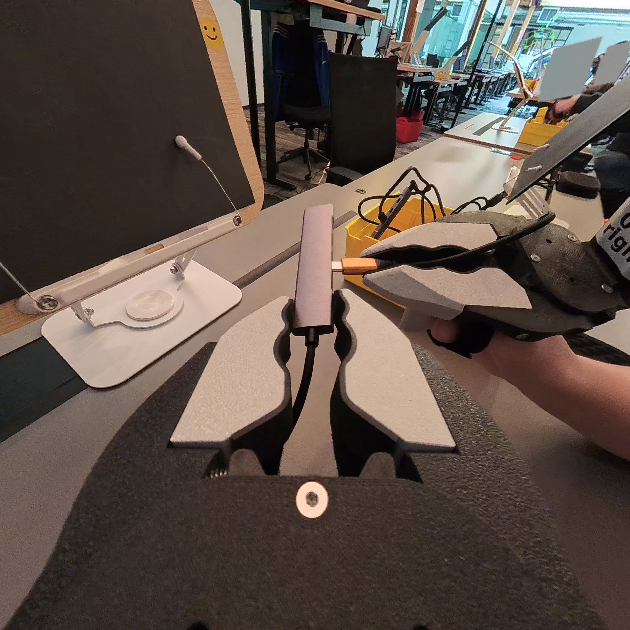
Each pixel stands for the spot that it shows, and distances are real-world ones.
straight-line distance the spot at pixel <211, 278> to the spot at pixel <121, 194>: 22 centimeters
the spot at pixel <126, 292> observed depth: 40 centimeters
sensor-to-spot at pixel <304, 82> distance: 248 centimeters
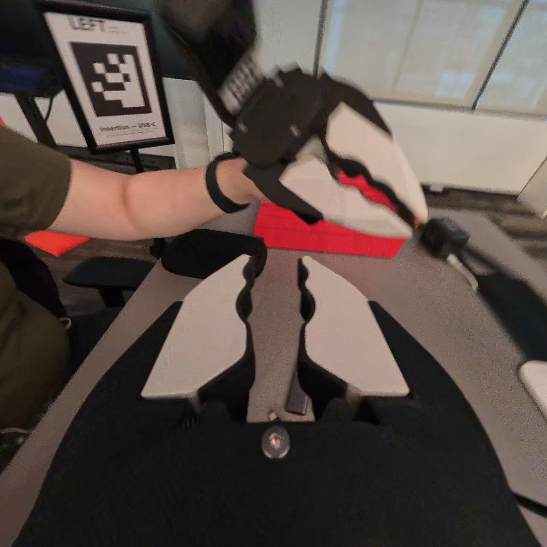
straight-line distance the spot at pixel <439, 191> to the spot at pixel <224, 476>: 327 centimeters
the spot at pixel <374, 81> observed depth: 224 centimeters
sensor-to-spot at pixel <439, 191> distance: 260 centimeters
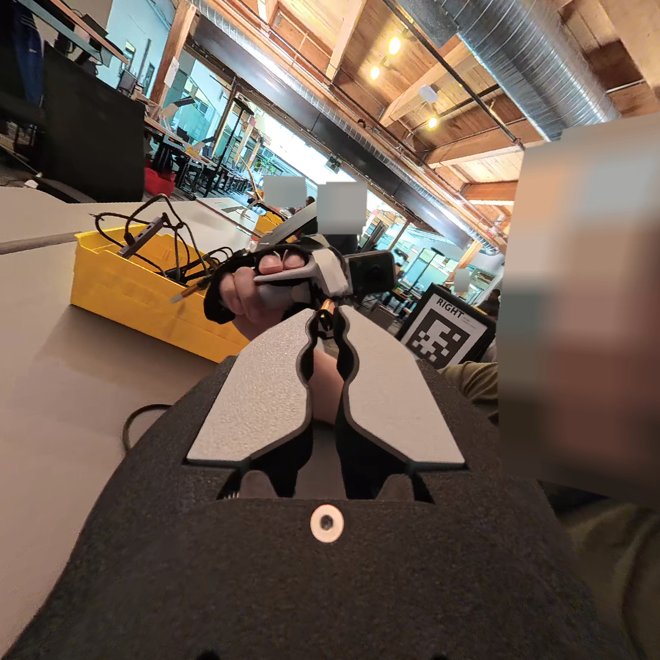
straight-line distance the spot at pixel <54, 491> to the spot at pixel <40, 74>: 331 centimeters
the spot at pixel <283, 539> observed depth: 5 centimeters
sensor-to-spot at pixel <138, 513> distance: 5 centimeters
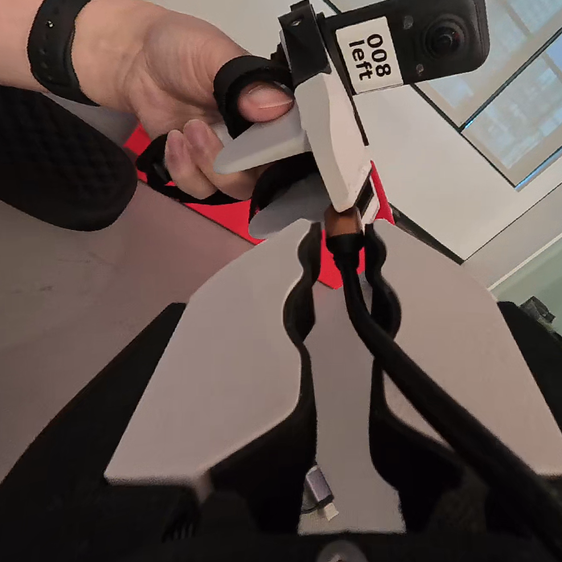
straight-line distance the spot at pixel <497, 325> to the spot at pixel <177, 267>: 36 centimeters
the spot at pixel <515, 49> observed depth: 264 centimeters
sensor-to-spot at pixel <229, 225> distance: 50 centimeters
